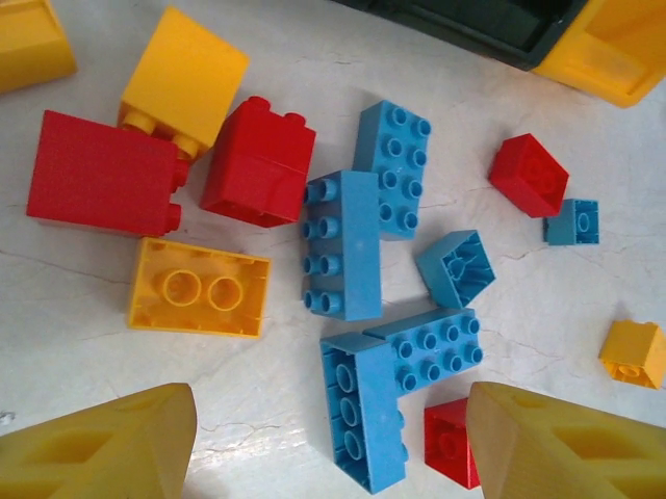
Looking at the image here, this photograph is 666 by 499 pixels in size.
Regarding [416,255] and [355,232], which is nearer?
[355,232]

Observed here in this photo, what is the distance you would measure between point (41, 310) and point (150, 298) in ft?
0.128

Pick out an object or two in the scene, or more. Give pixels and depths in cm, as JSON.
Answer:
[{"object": "long blue brick", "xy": [364, 431], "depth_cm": 17.3}, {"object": "red brick", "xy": [450, 442], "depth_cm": 21.6}]

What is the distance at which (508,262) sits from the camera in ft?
0.887

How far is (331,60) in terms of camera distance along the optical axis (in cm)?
20.5

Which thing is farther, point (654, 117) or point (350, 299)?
point (654, 117)

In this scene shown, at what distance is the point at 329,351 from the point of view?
0.197 metres

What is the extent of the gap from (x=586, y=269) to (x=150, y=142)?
32.5cm

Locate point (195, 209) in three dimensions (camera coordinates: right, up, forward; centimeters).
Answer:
(-5.5, 1.7, 17.0)

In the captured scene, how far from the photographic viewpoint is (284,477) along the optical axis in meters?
0.188

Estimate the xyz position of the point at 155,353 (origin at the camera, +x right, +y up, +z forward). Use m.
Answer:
(-0.068, -0.041, 0.161)

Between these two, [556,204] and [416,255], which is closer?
[416,255]

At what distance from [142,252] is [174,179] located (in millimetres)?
27

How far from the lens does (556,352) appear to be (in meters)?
0.296

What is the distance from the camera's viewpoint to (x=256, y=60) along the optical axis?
0.607 ft

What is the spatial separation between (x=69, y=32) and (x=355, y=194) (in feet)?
0.404

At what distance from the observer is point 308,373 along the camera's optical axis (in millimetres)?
195

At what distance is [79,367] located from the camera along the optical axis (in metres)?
0.148
